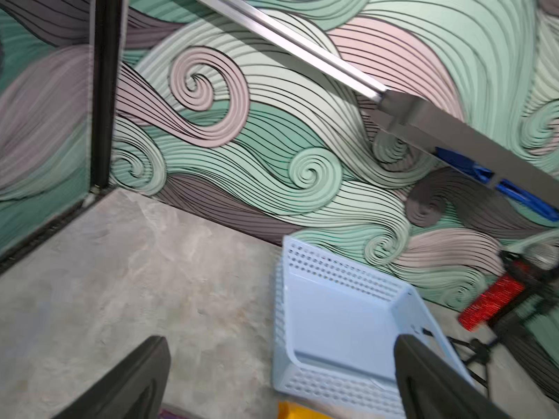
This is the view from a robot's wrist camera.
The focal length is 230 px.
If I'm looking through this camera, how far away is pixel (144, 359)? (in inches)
3.1 in
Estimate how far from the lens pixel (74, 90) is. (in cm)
38.9 cm
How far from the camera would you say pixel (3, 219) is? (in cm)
33.3 cm
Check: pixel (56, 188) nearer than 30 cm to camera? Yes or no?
no
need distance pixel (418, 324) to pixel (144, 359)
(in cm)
57.1 cm
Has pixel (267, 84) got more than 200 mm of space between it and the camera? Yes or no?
yes
